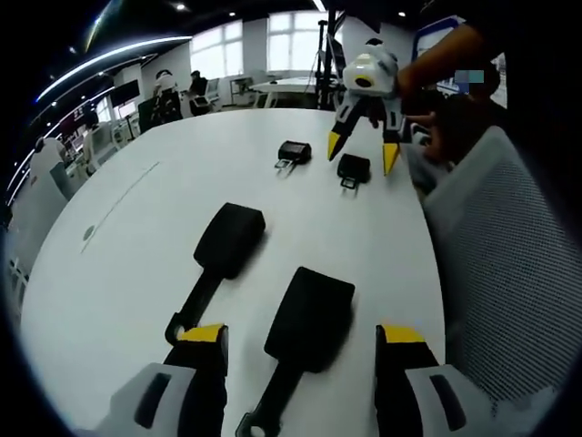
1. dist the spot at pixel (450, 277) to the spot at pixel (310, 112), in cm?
roughly 61.1 cm
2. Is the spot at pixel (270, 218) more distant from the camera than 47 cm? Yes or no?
no
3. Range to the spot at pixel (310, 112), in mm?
The depth is 554 mm.
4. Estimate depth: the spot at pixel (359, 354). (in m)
Maybe 0.127 m.
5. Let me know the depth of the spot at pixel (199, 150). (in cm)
It's 37.1 cm away.
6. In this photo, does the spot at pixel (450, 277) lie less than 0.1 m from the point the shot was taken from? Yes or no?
no
